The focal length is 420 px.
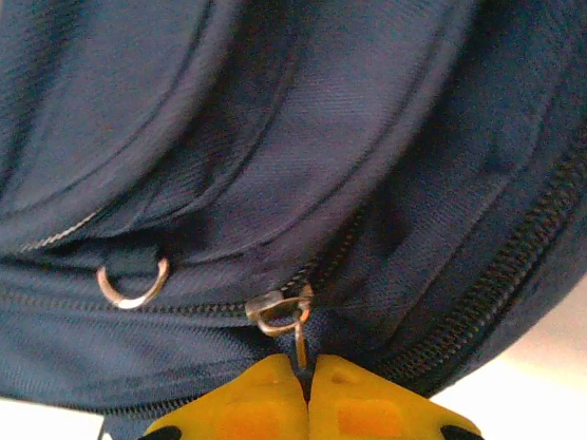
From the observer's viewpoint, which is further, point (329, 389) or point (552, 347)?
point (552, 347)

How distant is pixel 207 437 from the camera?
2.42 inches

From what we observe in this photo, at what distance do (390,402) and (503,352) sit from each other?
8.0 centimetres

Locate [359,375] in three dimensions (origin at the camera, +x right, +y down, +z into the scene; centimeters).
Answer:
(1.3, 3.0, 7.9)

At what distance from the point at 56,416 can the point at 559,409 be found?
0.204 m

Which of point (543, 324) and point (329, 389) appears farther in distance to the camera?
point (543, 324)

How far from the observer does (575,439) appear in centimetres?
12.3

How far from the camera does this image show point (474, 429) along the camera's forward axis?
0.060 m

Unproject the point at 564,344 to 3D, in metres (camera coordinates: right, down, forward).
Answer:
(0.083, 0.038, 0.124)

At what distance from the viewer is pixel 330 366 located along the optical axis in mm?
83

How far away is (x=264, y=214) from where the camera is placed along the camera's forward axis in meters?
0.101

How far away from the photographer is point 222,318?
0.362ft

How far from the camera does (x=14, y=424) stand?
19.7 cm

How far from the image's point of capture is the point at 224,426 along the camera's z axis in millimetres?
68

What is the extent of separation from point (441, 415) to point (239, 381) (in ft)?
0.119

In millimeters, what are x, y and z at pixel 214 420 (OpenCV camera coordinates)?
(-13, 32, 67)

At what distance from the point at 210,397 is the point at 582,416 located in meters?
0.117

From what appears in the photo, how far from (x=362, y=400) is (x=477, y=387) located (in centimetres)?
8.2

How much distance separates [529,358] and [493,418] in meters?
0.023

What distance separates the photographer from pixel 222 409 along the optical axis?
0.227 feet
